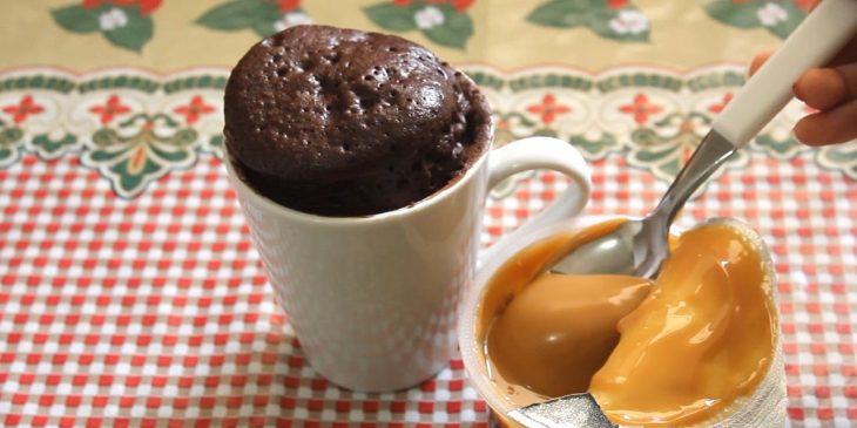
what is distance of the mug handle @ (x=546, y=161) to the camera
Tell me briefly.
Approximately 56.9 centimeters.
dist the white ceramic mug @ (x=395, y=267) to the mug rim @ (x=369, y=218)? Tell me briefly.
Roughly 3.1 centimeters in a straight line.
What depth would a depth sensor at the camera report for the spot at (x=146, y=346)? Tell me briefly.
Roughly 62.9 centimeters.
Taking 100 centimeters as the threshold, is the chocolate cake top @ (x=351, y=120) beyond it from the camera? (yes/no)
no
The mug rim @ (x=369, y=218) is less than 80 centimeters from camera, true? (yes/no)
yes
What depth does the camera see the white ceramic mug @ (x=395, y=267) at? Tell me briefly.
Roughly 55.2 centimeters.
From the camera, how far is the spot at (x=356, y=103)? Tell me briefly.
Estimated at 53.5 centimeters.
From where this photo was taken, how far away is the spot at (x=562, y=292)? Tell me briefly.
Estimated at 56.2 centimeters.
